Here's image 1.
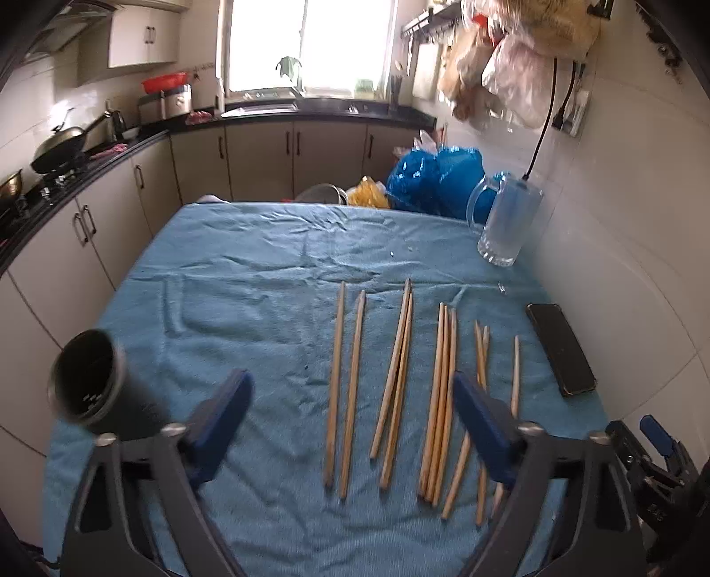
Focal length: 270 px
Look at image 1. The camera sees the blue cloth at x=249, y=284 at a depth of 34.2 centimeters.
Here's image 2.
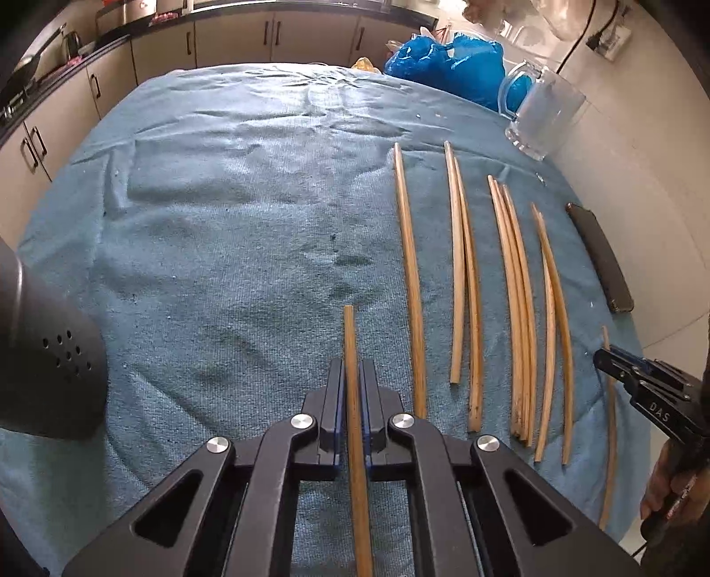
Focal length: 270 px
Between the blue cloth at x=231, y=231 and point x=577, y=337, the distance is 28.4 centimeters.
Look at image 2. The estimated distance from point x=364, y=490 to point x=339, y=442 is 5.6 centimeters.
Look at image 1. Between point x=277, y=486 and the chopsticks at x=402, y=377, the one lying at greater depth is the chopsticks at x=402, y=377.
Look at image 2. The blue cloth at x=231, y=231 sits 15.0 centimeters from the camera.
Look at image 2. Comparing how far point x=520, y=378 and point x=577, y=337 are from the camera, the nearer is point x=520, y=378.
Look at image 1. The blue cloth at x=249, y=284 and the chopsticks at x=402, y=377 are 22.5 centimeters apart.
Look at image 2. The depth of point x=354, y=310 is 14.6 centimeters.
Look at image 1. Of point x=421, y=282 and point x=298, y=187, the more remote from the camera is point x=298, y=187.
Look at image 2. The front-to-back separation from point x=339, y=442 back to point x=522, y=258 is 11.9 centimeters.
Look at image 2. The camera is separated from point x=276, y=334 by 13.1 centimeters.
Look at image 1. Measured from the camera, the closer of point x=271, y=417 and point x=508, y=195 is point x=271, y=417.
